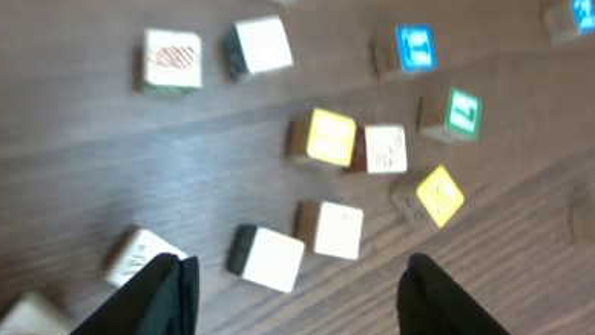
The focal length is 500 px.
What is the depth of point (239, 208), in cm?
31.3
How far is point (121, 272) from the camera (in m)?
0.253
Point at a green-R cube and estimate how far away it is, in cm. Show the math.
Location: (448, 120)
Edge pixels: (419, 115), (480, 115)
Apparent span = 480 − 419 = 61 px
True span ≈ 4.3 cm
Distance = focal length × true span ÷ apparent span = 500 × 4.3 ÷ 61 = 35.2 cm
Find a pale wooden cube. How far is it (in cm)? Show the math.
Location: (267, 251)
Edge pixels: (257, 283), (274, 232)
Apparent span = √((274 − 257)² + (283 − 232)²) = 54 px
True span ≈ 2.9 cm
Distance = focal length × true span ÷ apparent span = 500 × 2.9 ÷ 54 = 26.9 cm
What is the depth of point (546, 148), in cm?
42.3
